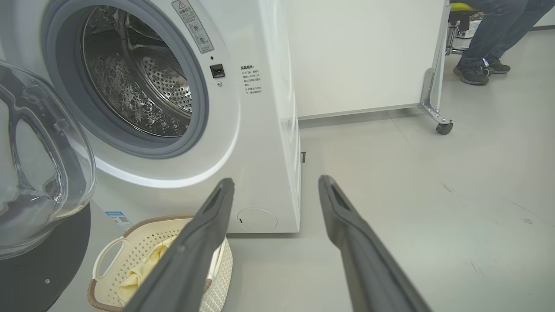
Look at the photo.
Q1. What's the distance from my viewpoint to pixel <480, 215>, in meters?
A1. Approximately 0.548 meters.

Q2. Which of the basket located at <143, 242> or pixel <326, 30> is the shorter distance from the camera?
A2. The basket located at <143, 242>.

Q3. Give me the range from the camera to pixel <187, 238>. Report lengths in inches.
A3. Approximately 2.8 inches.

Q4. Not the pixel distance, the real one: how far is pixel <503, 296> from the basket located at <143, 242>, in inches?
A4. Approximately 32.1 inches.

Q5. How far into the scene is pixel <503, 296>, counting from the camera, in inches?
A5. Approximately 15.6 inches.

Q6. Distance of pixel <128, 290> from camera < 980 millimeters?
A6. Yep.

